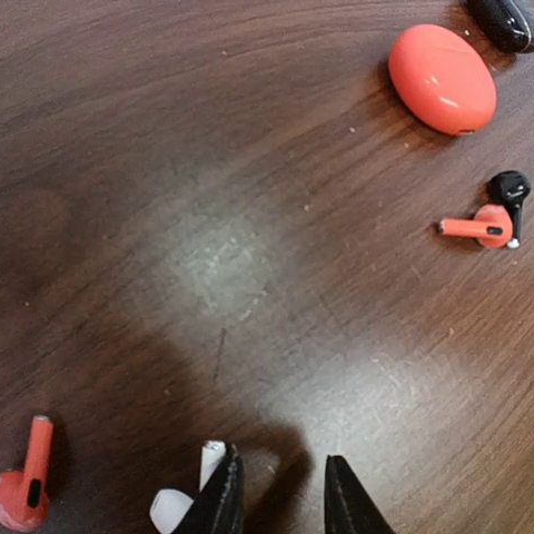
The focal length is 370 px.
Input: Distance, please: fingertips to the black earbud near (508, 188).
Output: 5.2 in
